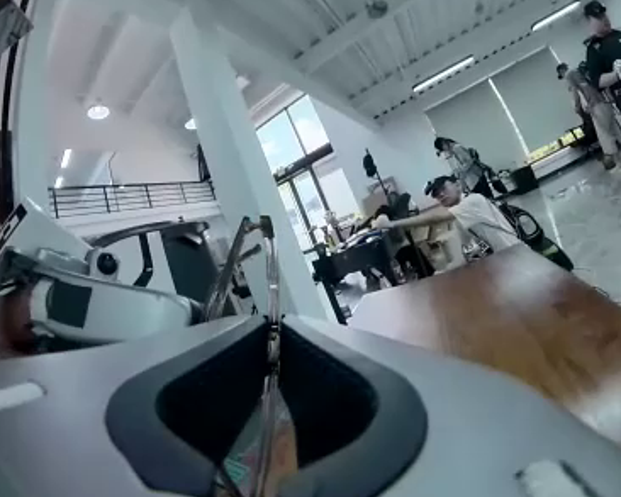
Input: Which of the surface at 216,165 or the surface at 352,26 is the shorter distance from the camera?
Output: Closer: the surface at 216,165
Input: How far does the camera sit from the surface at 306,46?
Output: Somewhere near 7.4ft.
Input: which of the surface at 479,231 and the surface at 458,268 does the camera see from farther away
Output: The surface at 479,231 lies farther out.
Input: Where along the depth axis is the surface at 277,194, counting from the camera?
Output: I'd estimate 4.1ft.
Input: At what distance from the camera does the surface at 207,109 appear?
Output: Close to 3.7ft.
